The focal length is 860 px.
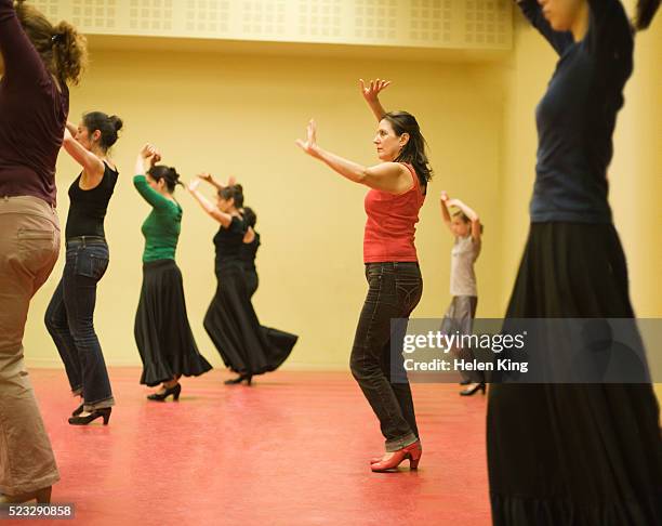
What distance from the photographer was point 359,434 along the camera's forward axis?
439 cm

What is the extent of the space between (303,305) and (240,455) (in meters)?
5.09

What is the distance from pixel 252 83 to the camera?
8.83m

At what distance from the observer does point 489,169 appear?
889 centimetres

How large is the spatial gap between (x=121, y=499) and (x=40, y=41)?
4.78 feet

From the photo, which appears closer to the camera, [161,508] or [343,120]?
[161,508]

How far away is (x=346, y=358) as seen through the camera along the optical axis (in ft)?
28.6

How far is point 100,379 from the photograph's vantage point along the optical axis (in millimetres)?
4129

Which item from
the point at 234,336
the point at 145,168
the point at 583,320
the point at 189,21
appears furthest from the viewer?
the point at 189,21

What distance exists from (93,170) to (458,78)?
18.7ft

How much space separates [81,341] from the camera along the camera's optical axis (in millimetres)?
4008

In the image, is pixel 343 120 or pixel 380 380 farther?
pixel 343 120

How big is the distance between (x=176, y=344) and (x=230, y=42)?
3.88 meters

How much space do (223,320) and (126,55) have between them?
140 inches

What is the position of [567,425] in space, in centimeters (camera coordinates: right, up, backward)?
(53, -36, -190)

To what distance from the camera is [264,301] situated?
8742 millimetres

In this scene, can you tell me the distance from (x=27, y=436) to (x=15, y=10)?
123cm

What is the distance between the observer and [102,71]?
8.71 meters

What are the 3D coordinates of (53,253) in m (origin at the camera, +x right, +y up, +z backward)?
(-0.80, 0.03, -2.47)

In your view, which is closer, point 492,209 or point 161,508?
point 161,508

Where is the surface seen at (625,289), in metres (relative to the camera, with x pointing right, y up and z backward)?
(0.67, -0.06, -1.94)

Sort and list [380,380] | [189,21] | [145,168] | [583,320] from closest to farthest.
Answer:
[583,320] < [380,380] < [145,168] < [189,21]

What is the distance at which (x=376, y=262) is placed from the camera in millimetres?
3357
